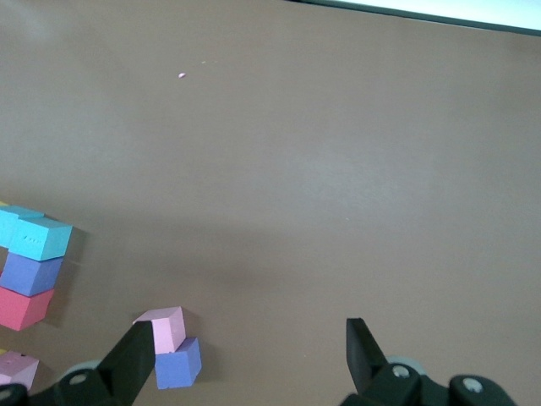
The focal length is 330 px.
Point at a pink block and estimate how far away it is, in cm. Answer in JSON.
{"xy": [167, 320], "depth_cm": 53.6}
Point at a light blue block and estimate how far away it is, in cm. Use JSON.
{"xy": [40, 238], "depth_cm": 54.3}
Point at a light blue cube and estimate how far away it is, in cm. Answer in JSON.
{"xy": [179, 367], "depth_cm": 53.4}
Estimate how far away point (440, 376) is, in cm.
57.1
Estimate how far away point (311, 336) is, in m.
0.58
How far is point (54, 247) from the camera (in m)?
0.57
